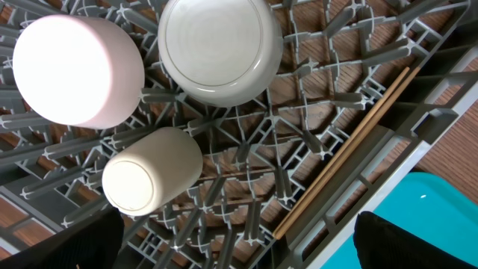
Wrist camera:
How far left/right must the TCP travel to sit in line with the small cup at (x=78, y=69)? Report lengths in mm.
Left by 145 mm

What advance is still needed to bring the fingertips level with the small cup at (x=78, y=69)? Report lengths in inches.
5.9 in

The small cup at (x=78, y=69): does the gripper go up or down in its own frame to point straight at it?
Up

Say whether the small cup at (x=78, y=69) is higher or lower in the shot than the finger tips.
Higher

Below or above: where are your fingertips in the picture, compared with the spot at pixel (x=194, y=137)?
Below

